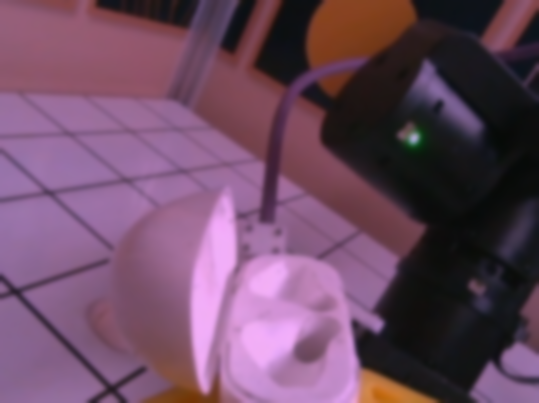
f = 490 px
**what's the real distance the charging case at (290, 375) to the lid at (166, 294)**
roughly 2.2 centimetres

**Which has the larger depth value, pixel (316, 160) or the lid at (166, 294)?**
pixel (316, 160)

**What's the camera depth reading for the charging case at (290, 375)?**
roughly 7.1 centimetres

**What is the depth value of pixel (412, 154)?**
roughly 19.0 centimetres

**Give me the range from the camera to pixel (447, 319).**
roughly 20.9 centimetres

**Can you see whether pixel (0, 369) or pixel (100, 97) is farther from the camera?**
pixel (100, 97)

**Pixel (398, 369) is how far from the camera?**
roughly 18.5 centimetres

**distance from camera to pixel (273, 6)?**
roughly 82.3 centimetres

